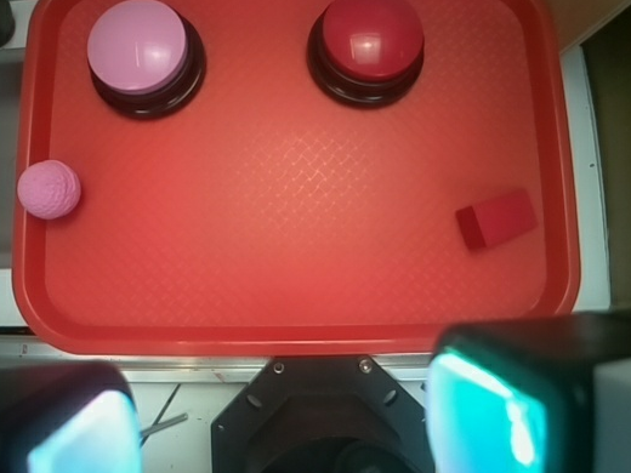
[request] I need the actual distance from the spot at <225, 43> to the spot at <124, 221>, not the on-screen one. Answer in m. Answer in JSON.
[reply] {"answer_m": 0.167}
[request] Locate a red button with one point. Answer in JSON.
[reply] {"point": [368, 40]}
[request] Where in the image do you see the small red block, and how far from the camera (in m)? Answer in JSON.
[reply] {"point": [499, 218], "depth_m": 0.312}
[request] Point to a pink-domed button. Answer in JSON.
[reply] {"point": [142, 52]}
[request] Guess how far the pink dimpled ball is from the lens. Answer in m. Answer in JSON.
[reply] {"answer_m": 0.274}
